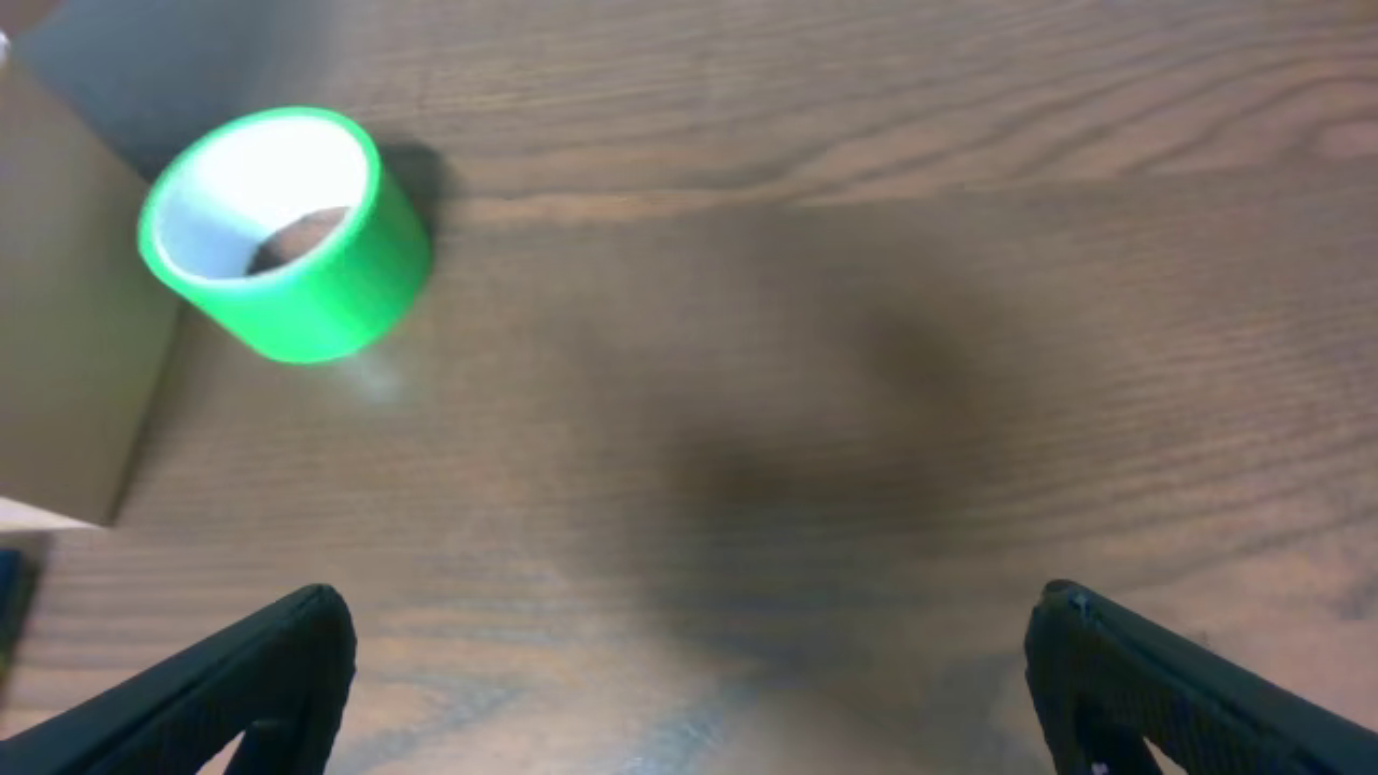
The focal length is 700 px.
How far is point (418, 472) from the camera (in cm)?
25.5
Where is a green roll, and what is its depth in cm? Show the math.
Pixel: (285, 164)
Edges: (216, 129), (349, 353)
Span in the image = sqrt((349 - 216)^2 + (353 - 129)^2) = 261 px
Physical span: about 10.0 cm
Depth = focal length * physical span / span in the image = 700 * 10.0 / 261 = 26.8 cm
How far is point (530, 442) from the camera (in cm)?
25.7
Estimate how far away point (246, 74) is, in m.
0.355
